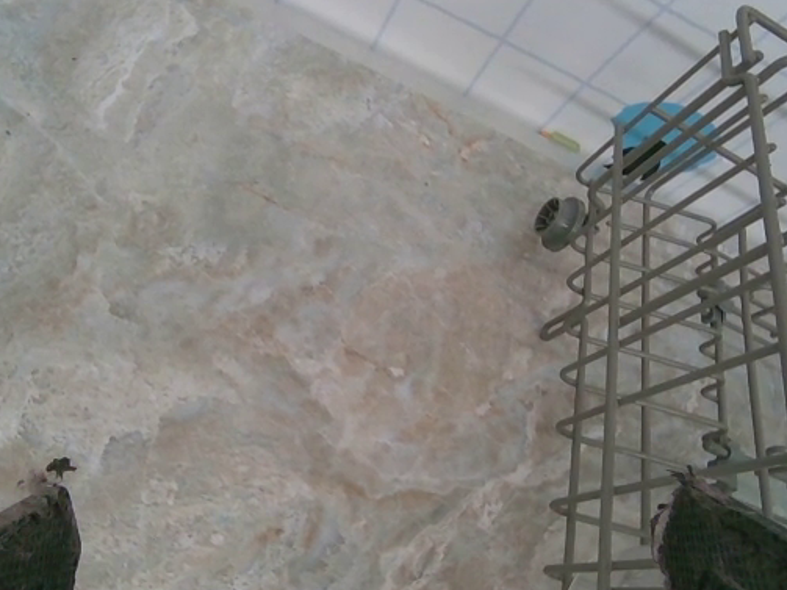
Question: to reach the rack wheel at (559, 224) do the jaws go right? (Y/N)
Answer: Y

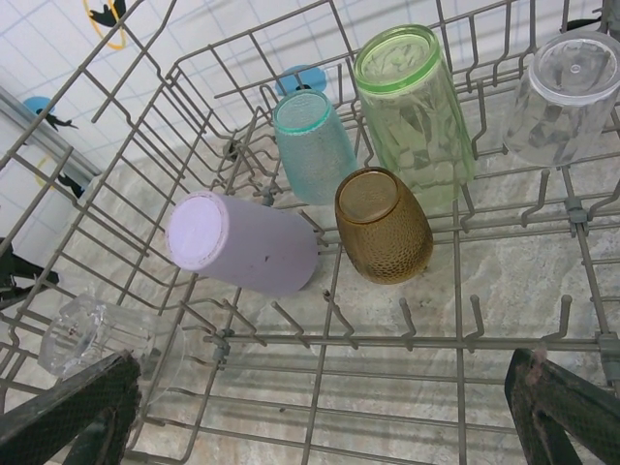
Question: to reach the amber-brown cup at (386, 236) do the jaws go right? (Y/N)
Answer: Y

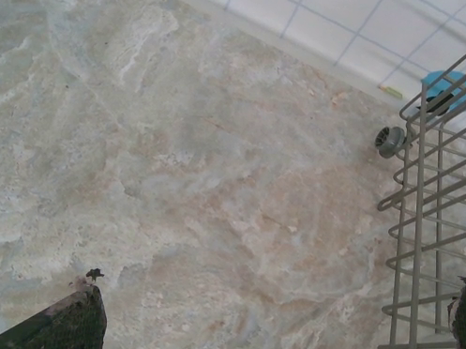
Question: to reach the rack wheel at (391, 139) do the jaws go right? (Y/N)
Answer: Y

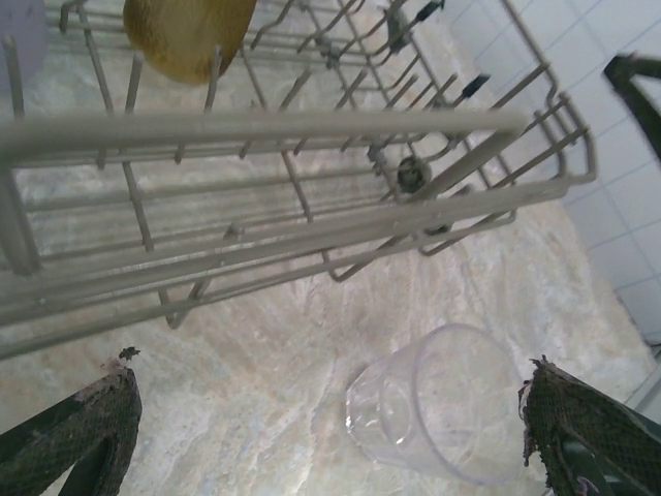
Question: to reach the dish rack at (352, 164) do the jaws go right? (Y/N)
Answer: Y

